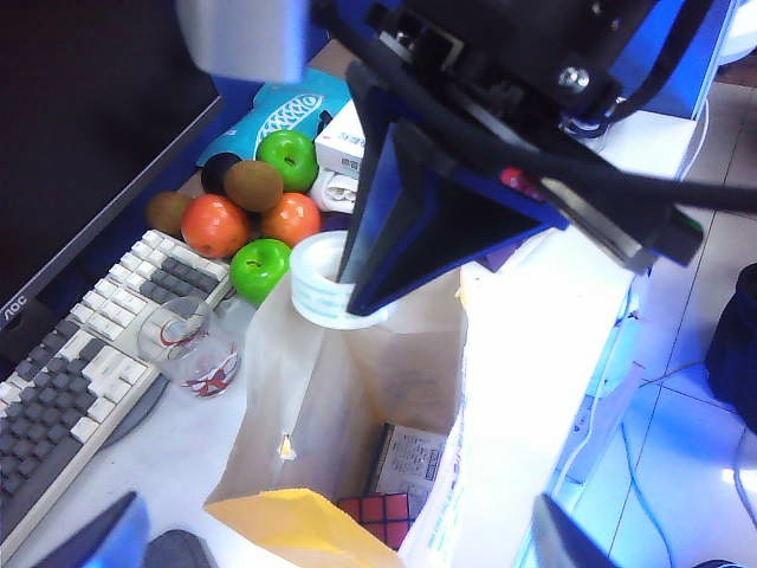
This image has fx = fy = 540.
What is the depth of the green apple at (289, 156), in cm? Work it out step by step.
True size: about 7.8 cm
Edge pixels: (270, 134), (312, 182)
Size in the image = sqrt((312 - 270)^2 + (182 - 134)^2) = 64 px
Distance = focal length * true size / size in the image = 540 * 7.8 / 64 = 65.8 cm
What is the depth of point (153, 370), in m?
0.59
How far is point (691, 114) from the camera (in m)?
0.73
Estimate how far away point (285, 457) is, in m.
0.32
